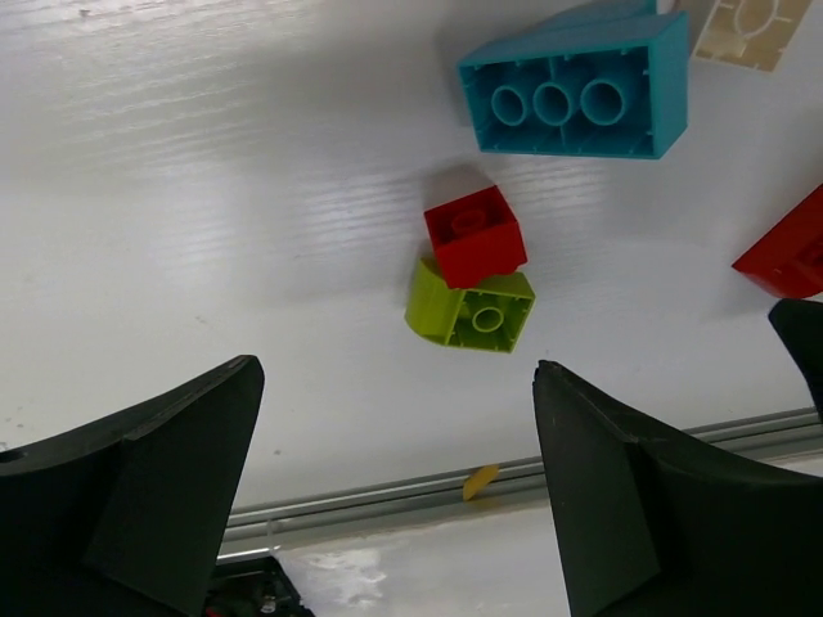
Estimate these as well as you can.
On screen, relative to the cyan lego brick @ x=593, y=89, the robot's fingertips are lower.
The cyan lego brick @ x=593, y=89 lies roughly 9.8 centimetres from the fingertips.
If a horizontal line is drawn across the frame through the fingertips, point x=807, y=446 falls below it.
